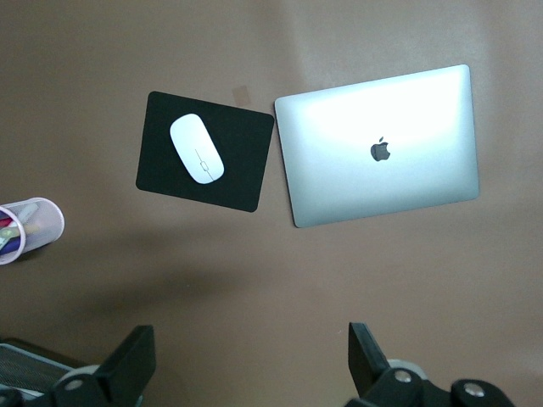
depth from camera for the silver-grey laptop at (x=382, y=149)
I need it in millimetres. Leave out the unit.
520
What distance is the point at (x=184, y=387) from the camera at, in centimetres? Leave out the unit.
60.7
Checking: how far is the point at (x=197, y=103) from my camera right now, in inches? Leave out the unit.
20.6
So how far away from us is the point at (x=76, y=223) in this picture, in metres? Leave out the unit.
0.563
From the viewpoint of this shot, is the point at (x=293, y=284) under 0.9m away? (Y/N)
Y
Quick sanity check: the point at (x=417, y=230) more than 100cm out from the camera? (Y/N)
N
